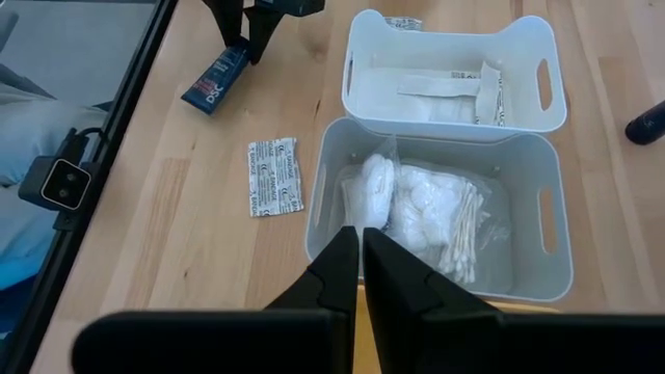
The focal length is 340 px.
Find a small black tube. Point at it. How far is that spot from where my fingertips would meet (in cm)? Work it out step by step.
Where the fingertips would meet: pixel (363, 243), depth ≈ 10.9 cm
Small black tube: pixel (206, 94), depth ≈ 38.9 cm
Forward = object depth - fingertip depth = 38.9 - 10.9 = 28.0 cm
Right of the fingertips ≈ -15.5 cm
Down from the fingertips ≈ -12.5 cm
Straight-line distance = sqrt(forward^2 + right^2 + down^2) = sqrt(28.0^2 + (-15.5)^2 + (-12.5)^2) = 34.4 cm
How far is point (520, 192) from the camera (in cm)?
32.0
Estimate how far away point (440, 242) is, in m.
0.277
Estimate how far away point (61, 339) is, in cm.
31.8
